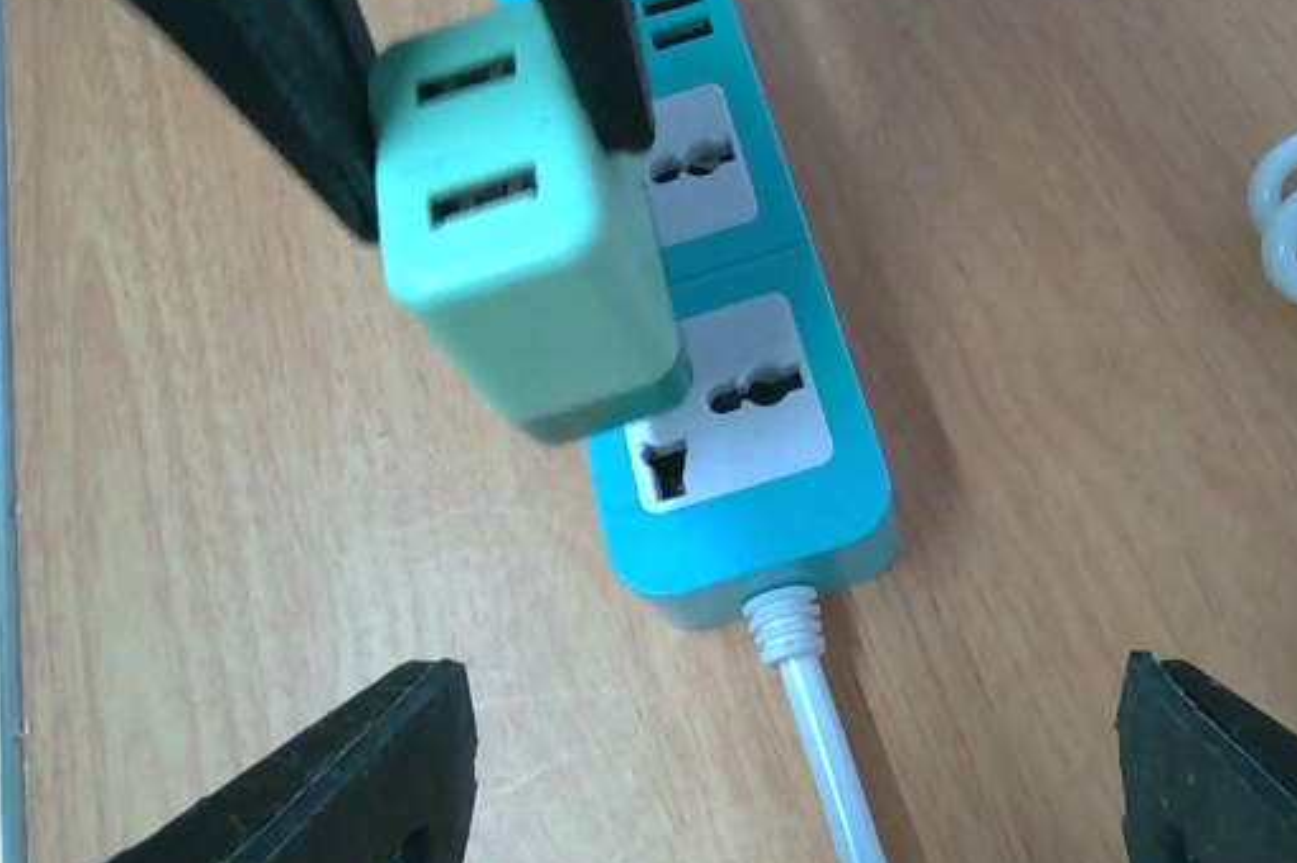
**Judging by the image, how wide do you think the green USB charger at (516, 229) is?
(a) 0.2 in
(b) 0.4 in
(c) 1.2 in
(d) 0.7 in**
c

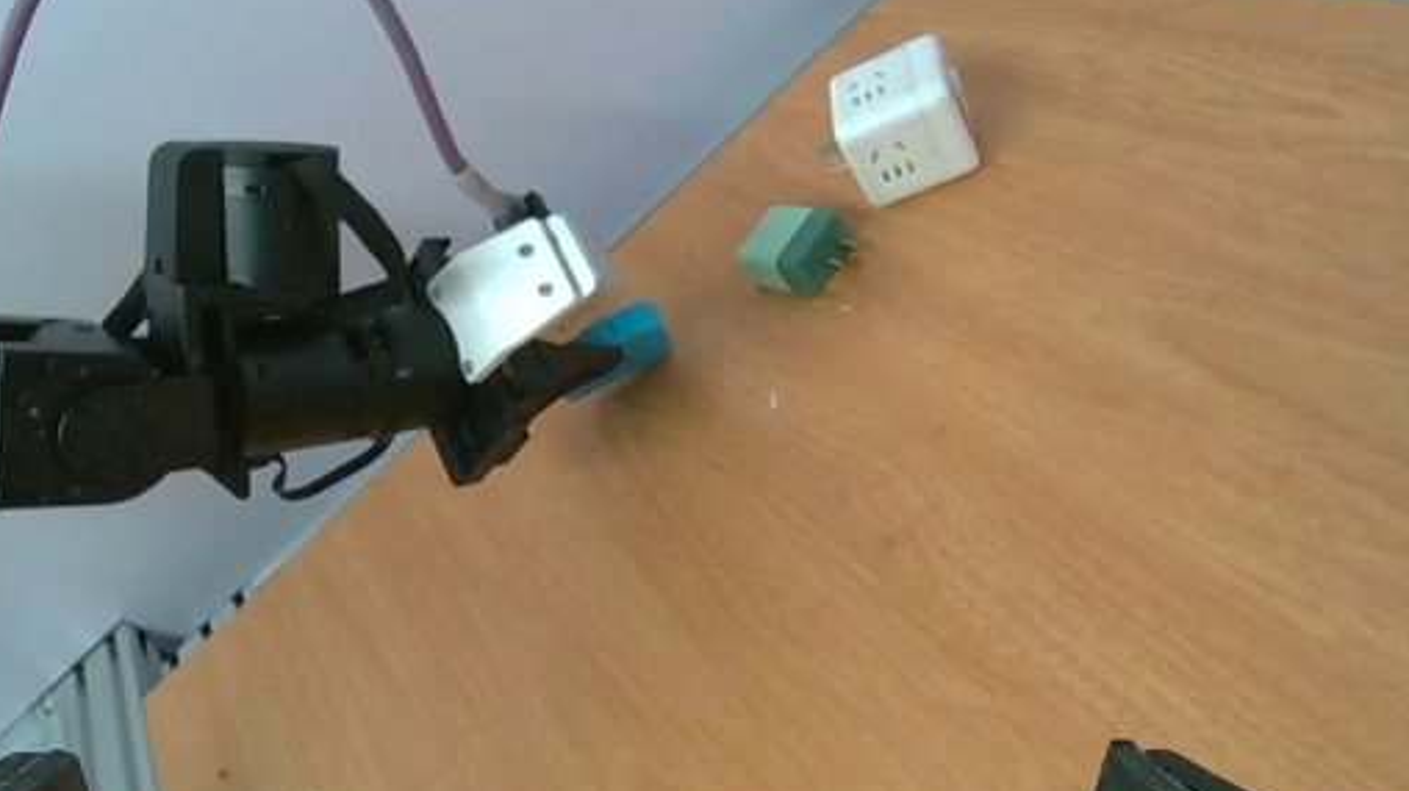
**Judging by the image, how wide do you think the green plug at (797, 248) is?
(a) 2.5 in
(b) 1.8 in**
b

